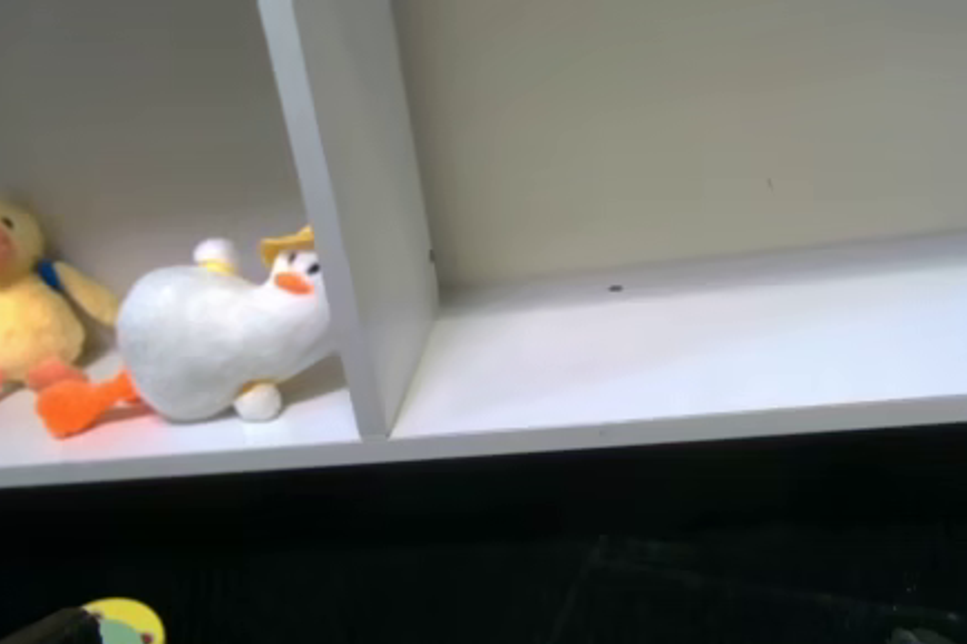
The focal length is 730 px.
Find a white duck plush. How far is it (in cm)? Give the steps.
Position in the image: (221, 335)
Endpoints: (171, 268), (191, 419)
Span in pixels = √((191 − 171)² + (419 − 268)²) = 152 px
Actual span ≈ 7.3 cm
Depth = focal length × actual span ÷ span in pixels = 730 × 7.3 ÷ 152 = 35.1 cm
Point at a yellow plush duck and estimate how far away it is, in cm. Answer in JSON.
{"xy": [23, 326], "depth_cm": 42.6}
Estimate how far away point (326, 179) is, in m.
0.27
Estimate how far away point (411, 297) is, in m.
0.39
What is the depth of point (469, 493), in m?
0.43
